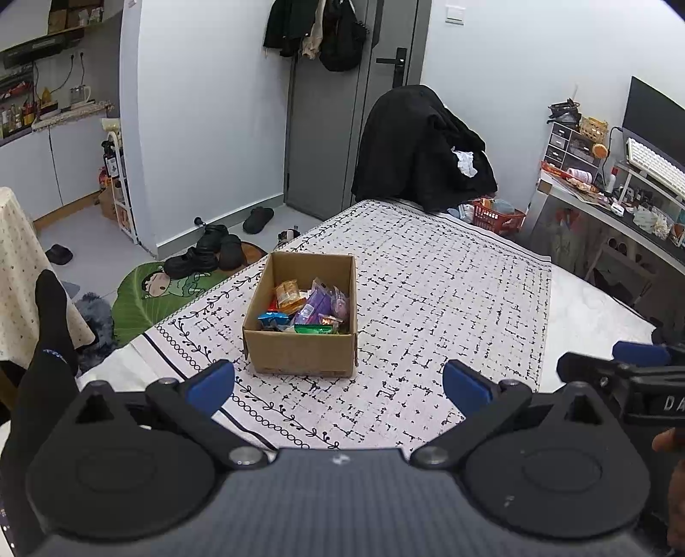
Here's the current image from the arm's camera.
The distance of the chair at column 415, row 150 from the green mat at column 145, row 295 is about 119.6 centimeters.
From the lens, the chair at column 415, row 150 is about 87.0 centimeters away.
Between the green mat at column 145, row 295 and the patterned bed cover at column 450, row 300, the object deeper in the scene is the green mat.
Point column 151, row 349 appears at a camera distance of 45.8 centimeters.
Comparing the open cardboard box at column 299, row 355 and point column 503, row 281, the more distant object is point column 503, row 281.
